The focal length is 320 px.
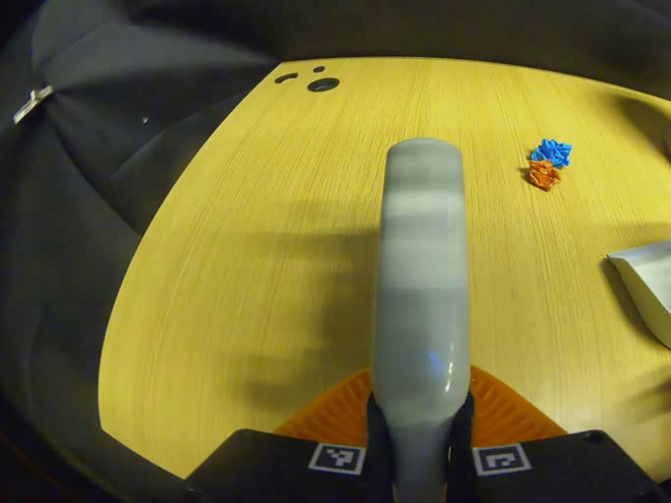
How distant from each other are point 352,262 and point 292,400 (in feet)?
0.462

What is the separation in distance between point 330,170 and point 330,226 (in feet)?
0.279

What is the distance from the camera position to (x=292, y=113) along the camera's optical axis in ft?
1.374

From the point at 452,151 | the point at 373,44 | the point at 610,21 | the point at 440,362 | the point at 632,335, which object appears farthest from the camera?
the point at 373,44

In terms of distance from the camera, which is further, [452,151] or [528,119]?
[528,119]

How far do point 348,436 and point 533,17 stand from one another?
0.604 metres

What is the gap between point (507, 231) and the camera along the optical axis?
0.257m

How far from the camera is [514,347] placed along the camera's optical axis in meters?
0.204

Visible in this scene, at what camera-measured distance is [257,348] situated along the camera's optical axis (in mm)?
247

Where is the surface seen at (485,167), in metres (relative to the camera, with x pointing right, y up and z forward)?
(0.162, 0.105, 0.303)

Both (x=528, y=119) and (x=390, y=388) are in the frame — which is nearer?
(x=390, y=388)

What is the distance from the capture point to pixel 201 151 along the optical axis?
0.411 m

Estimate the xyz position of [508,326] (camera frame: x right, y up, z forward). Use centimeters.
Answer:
(13.1, -7.1, 21.3)

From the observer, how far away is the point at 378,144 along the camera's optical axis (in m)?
0.349

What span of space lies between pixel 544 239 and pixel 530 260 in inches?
1.31

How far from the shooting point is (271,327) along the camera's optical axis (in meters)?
0.255

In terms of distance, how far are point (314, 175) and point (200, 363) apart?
24.6cm

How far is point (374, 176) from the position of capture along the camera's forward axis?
1.058ft

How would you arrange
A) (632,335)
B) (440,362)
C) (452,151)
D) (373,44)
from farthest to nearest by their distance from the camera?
(373,44) → (632,335) → (452,151) → (440,362)

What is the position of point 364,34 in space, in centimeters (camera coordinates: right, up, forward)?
(2.4, 43.6, 43.8)

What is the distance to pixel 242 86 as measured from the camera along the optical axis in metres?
0.588

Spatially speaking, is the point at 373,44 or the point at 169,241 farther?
the point at 373,44

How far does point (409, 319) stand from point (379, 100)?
1.320ft
